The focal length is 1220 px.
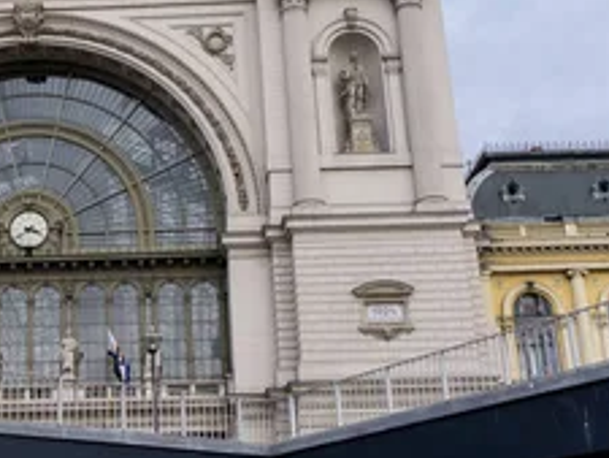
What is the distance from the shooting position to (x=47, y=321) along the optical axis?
39.0 m

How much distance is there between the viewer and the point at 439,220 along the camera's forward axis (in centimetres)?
3886

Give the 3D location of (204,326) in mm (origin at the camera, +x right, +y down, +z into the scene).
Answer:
(-3234, 3150, 39499)

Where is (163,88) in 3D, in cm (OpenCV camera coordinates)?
(-471, -474, 4072)

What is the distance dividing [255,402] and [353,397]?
404 centimetres

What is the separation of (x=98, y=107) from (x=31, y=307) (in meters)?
7.52

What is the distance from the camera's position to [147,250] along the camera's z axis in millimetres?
39683

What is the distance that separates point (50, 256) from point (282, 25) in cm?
1099

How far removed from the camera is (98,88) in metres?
41.9

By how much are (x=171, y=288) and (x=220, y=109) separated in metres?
6.15

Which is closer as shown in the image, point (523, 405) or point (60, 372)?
point (523, 405)

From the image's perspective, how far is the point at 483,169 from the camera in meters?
54.0

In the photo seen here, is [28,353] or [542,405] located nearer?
[542,405]

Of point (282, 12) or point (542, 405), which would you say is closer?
point (542, 405)

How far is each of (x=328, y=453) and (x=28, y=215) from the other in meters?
20.8

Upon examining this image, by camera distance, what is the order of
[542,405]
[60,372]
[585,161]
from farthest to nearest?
[585,161]
[60,372]
[542,405]

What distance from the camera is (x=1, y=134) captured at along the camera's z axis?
40.9 meters

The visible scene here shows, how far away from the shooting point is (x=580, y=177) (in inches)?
2074

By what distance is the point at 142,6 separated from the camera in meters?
41.3

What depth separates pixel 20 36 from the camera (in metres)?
40.4

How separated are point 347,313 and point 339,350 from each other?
123 cm

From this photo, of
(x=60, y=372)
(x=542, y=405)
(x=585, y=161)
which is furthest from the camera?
(x=585, y=161)

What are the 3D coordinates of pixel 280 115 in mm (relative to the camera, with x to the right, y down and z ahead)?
(-802, -3739, 40262)
